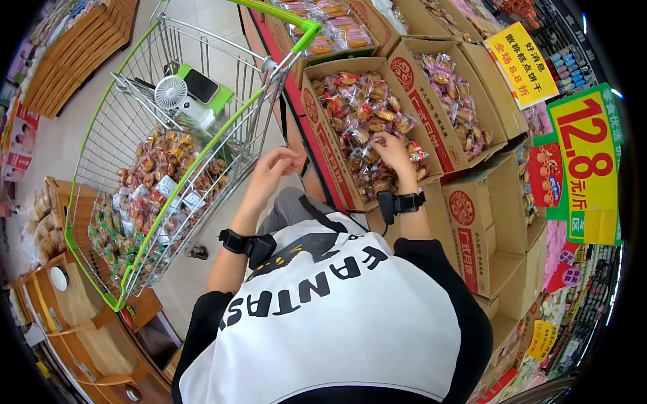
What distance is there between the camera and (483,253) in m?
0.46

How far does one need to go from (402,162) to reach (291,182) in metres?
1.00

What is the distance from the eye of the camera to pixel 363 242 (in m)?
0.27

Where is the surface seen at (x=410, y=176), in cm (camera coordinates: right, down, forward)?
(17.2, -4.9, 39.2)

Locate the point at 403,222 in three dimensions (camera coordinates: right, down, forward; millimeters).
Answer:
(162, 42, 411)

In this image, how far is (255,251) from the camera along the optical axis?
346 mm

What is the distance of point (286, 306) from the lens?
20.9cm

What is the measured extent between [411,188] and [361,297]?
264mm

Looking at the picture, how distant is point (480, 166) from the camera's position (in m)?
0.53

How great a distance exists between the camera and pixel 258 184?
0.34 m

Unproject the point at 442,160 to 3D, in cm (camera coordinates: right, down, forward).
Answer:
(33.3, -11.1, 51.7)

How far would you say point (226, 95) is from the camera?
1.694 ft

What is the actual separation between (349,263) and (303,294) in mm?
62

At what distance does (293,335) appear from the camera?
0.18 metres

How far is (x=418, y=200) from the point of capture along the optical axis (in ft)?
1.27

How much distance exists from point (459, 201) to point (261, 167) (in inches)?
20.79

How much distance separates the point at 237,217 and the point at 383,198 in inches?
11.19

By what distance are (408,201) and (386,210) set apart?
54 mm
